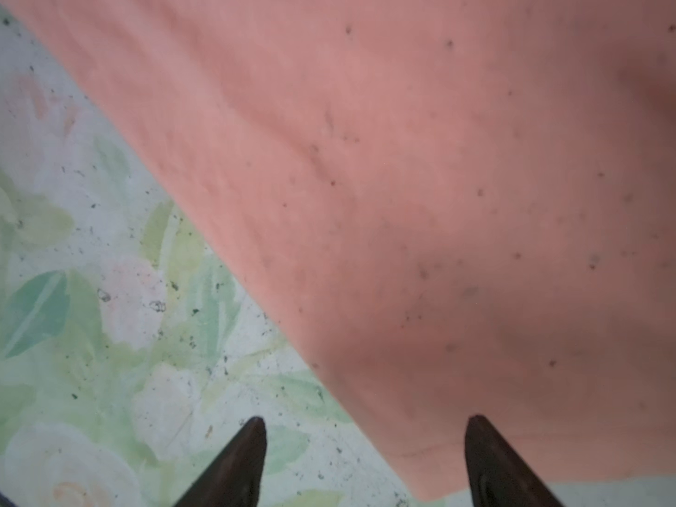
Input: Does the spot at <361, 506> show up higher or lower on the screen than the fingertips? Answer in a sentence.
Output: The spot at <361, 506> is lower in the image.
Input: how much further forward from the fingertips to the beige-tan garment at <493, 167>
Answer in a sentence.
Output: The beige-tan garment at <493, 167> lies ahead of the gripper tips, along the gripper axis, by 52 mm.
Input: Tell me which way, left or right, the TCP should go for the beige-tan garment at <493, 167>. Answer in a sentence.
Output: With the gripper as reference, the beige-tan garment at <493, 167> sits to the right.
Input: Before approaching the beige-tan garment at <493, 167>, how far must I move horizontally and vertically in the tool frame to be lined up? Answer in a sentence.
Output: The gripper should go 48 mm to the right and 63 mm up.
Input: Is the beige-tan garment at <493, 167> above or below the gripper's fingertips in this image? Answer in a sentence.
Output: In the image, the beige-tan garment at <493, 167> is above the gripper's fingertips.
